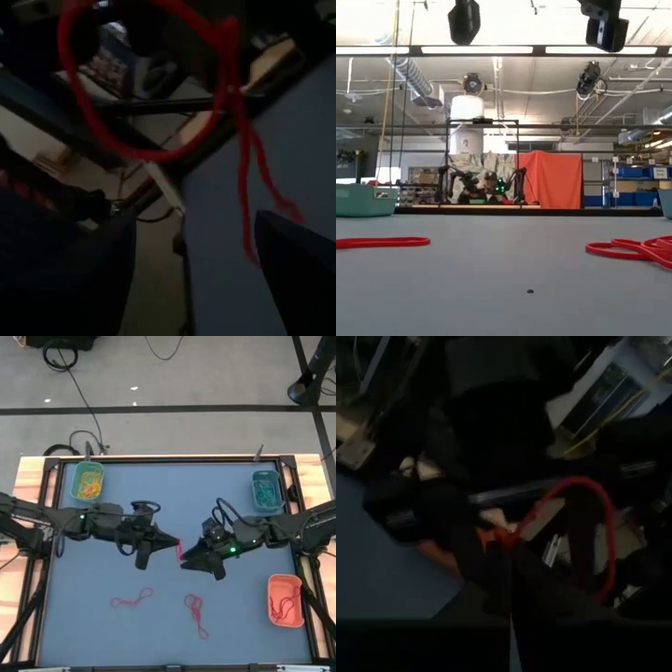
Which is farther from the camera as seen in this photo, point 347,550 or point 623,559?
point 623,559

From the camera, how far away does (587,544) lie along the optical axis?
0.16 meters

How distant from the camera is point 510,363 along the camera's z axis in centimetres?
14.6

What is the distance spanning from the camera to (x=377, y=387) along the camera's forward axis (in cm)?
276.8

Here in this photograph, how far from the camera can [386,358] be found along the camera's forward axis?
101.21 inches

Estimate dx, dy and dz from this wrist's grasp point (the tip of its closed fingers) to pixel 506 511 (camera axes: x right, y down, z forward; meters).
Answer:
(-0.002, -0.015, 0.083)

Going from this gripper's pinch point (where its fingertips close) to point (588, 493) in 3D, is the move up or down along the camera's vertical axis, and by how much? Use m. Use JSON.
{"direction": "up", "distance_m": 0.025}

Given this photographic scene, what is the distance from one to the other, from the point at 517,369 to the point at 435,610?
1.264 feet

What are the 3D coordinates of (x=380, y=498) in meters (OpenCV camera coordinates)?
(-0.072, -0.003, 0.172)

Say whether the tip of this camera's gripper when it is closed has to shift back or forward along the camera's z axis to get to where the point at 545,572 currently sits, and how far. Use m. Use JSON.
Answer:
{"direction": "back", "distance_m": 0.028}

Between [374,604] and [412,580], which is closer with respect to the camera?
[374,604]

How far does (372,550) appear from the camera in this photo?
1.469ft

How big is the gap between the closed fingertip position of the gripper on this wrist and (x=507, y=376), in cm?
8.8

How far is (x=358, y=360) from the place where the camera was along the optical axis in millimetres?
2612

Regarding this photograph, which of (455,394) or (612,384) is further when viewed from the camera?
(612,384)

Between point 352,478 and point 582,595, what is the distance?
0.56 meters

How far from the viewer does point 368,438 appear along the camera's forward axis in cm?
61.2

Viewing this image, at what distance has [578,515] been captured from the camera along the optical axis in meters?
0.17

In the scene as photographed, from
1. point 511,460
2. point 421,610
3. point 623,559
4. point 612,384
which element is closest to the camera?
point 511,460

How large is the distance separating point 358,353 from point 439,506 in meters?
3.04

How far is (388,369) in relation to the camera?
2732 millimetres

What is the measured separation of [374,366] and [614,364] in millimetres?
3080

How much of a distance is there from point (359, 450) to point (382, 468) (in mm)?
76

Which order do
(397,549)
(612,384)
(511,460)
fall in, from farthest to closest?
(612,384)
(397,549)
(511,460)

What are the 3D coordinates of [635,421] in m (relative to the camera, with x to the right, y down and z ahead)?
(0.072, -0.046, 0.171)

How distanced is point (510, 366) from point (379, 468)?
17.84 inches

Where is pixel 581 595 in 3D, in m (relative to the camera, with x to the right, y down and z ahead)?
(0.017, 0.021, 0.069)
